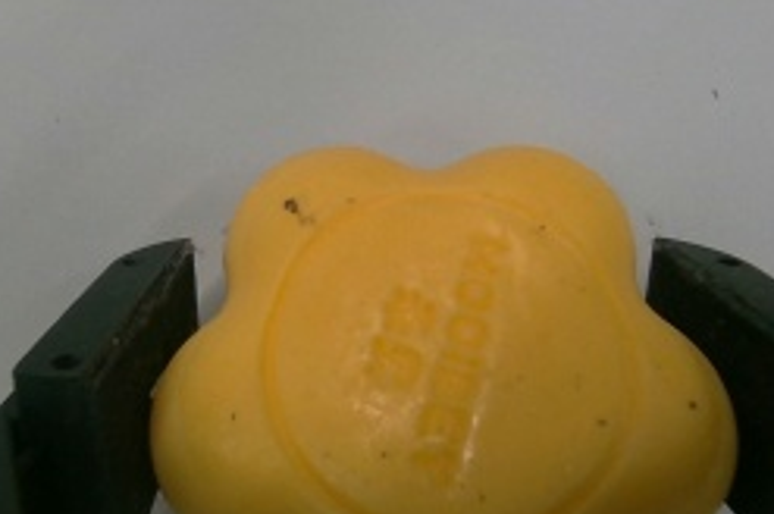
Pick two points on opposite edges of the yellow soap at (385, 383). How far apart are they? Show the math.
Actual size: about 6.0 cm
Edges: (161, 383), (719, 383)
Apparent size = 719 - 161 = 558 px
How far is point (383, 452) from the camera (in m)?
0.064
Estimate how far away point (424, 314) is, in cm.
6.9
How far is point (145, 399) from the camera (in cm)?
7.5
